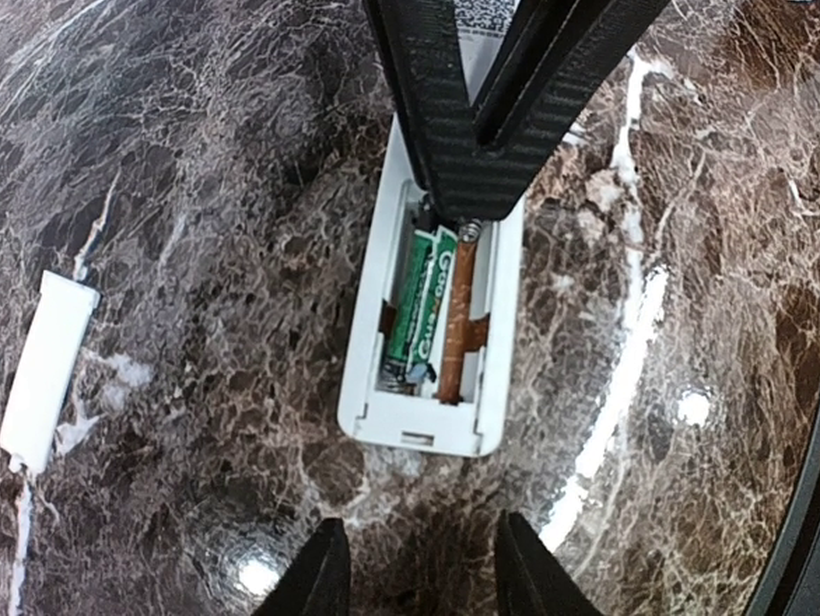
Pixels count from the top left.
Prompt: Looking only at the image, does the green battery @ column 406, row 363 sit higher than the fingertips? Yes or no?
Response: Yes.

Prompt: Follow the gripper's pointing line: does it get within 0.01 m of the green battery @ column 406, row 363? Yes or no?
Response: No.

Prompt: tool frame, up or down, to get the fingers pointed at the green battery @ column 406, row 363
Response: Up.

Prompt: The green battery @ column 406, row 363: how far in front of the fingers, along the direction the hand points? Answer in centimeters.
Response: 2.5 cm.

